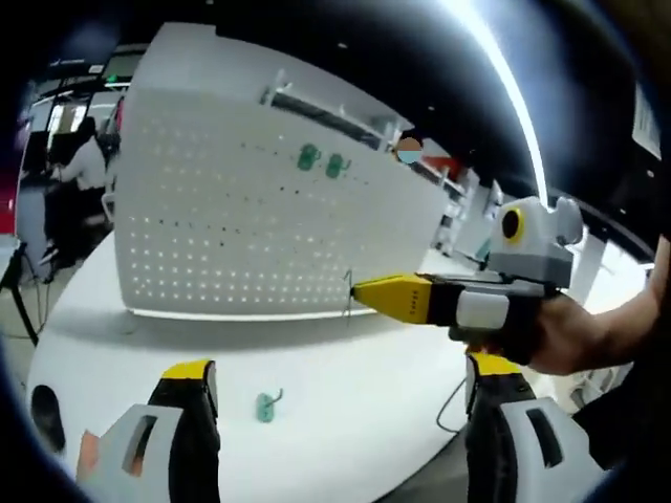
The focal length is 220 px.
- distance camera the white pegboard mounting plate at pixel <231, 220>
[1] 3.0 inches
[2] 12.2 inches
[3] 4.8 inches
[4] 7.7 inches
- [2]
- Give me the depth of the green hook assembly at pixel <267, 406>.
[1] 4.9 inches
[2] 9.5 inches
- [2]
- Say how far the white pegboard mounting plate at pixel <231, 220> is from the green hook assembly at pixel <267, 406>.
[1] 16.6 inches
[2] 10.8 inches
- [2]
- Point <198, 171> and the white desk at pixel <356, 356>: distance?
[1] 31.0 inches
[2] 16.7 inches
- [2]
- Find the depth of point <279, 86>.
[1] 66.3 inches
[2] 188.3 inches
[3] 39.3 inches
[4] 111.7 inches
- [1]
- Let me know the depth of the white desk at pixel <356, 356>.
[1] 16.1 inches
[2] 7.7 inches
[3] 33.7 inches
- [1]
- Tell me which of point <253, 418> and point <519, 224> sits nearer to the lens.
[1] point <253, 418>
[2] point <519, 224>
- [2]
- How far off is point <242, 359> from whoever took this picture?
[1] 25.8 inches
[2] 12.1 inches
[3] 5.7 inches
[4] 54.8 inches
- [2]
